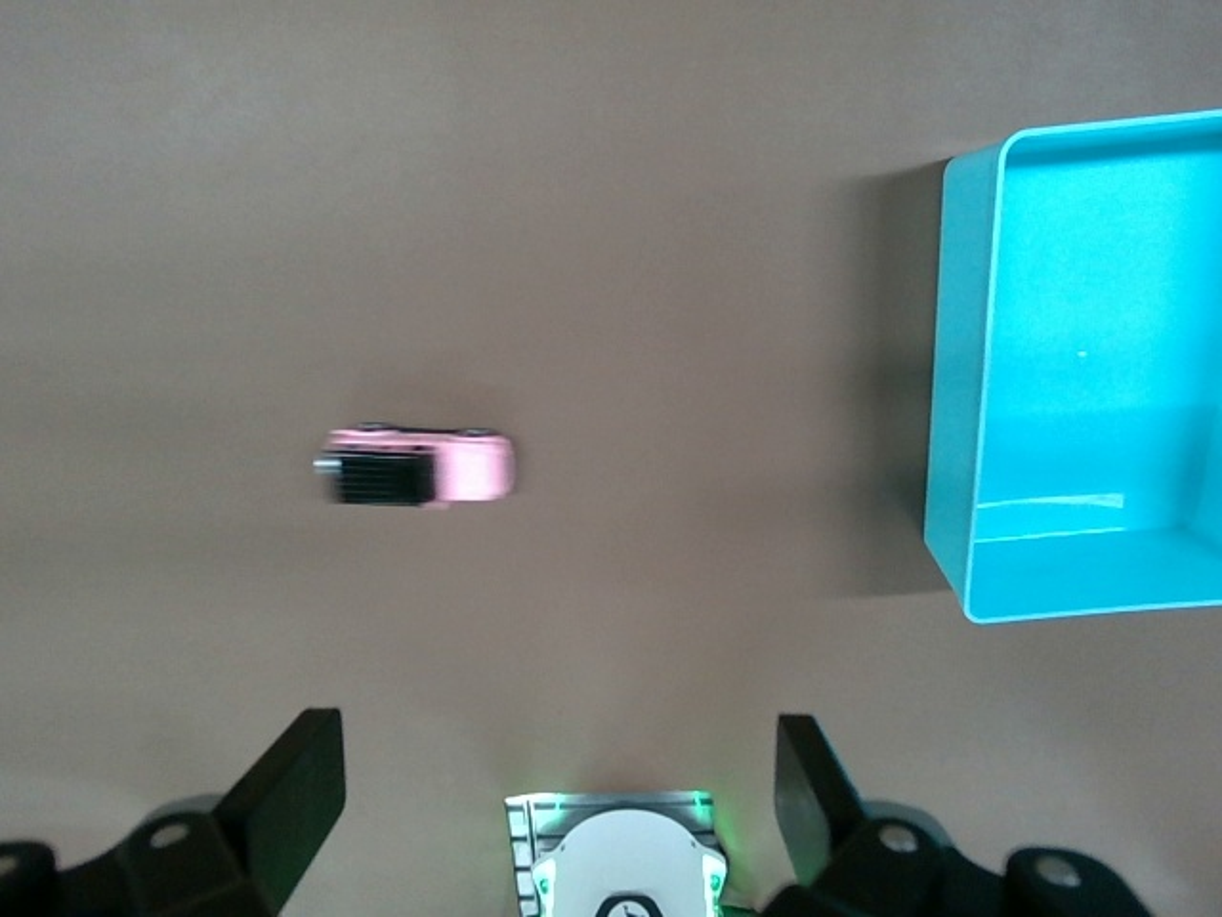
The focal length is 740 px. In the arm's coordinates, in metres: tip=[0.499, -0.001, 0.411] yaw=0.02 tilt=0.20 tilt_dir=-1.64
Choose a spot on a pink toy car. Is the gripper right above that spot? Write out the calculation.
Pink toy car: at (375, 463)
Where the gripper would land: (604, 368)
Error right in the picture ≈ -0.175 m
Error up in the picture ≈ -0.067 m
Picture right, in the arm's axes = (cos(yaw), sin(yaw)) = (cos(0.02), sin(0.02)) = (1.000, 0.020)
Picture up, in the arm's axes = (-sin(yaw), cos(yaw)) = (-0.020, 1.000)
Move = error right × picture right + error up × picture up = -0.175 × (1.000, 0.020) + (-0.067) × (-0.020, 1.000) = (-0.174, -0.071) m
Target = tip + move = (0.499, -0.001) + (-0.174, -0.071) = (0.325, -0.072) m
Distance to move = √((-0.174)² + (-0.071)²) = 0.188 m
Lined up (within 0.02 m)? 0.188 ≥ 0.02, so no
